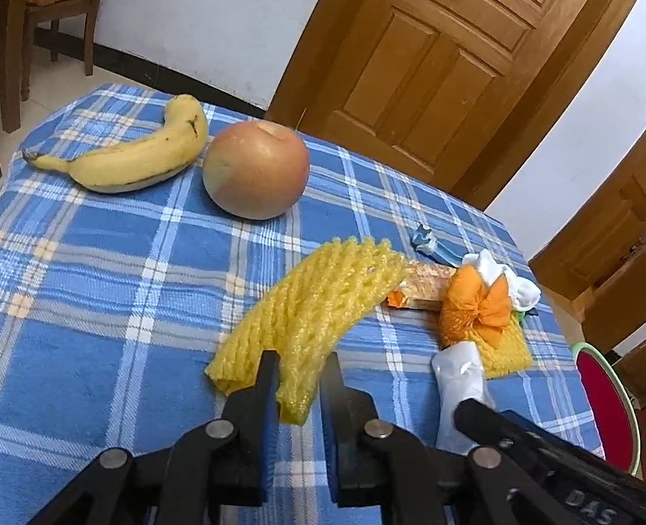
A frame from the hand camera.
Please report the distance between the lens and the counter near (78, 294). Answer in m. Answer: 0.14 m.
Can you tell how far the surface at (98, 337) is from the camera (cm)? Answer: 14 cm.
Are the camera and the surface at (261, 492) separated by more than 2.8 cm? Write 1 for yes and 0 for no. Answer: 1
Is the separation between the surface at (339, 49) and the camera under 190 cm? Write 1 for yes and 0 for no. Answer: 1
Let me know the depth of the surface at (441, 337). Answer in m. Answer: 0.25 m.
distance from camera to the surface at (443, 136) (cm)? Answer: 143 cm.
